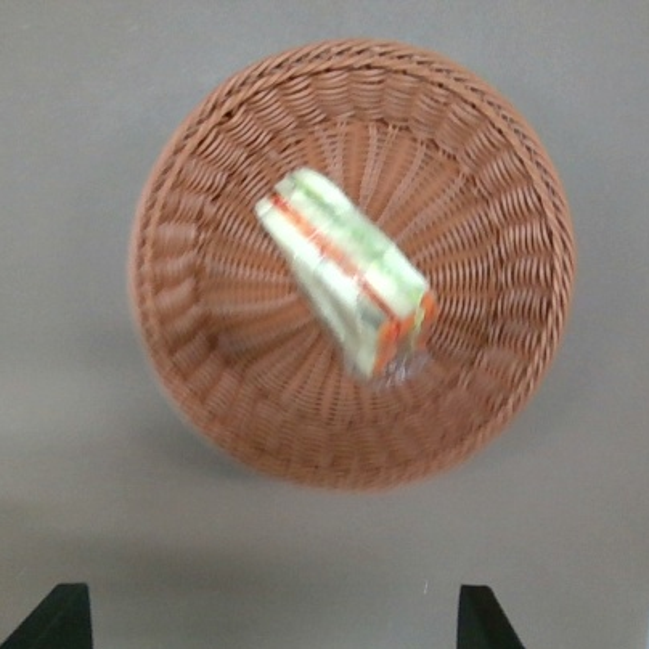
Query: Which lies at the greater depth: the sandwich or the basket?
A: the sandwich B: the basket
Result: B
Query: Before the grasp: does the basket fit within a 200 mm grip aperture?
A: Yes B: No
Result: B
